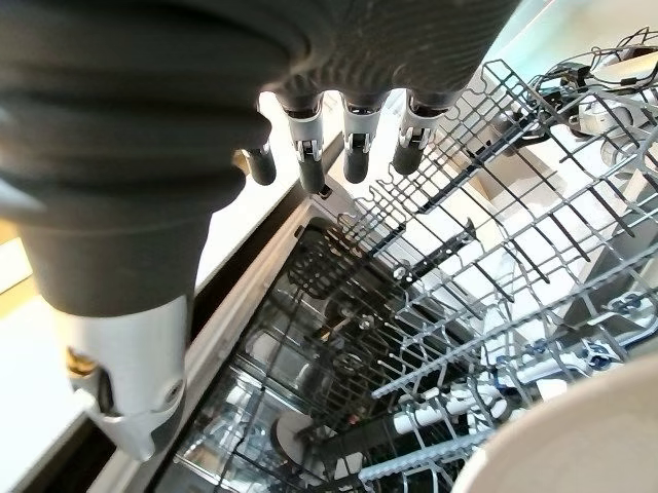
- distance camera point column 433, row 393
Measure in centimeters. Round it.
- 31 cm
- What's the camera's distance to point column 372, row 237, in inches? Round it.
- 21 in
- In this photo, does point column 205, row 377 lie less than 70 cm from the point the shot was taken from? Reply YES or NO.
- YES
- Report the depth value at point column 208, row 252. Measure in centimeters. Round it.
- 32 cm
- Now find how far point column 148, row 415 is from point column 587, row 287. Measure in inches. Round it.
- 11 in
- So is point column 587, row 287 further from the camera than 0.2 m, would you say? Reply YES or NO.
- YES
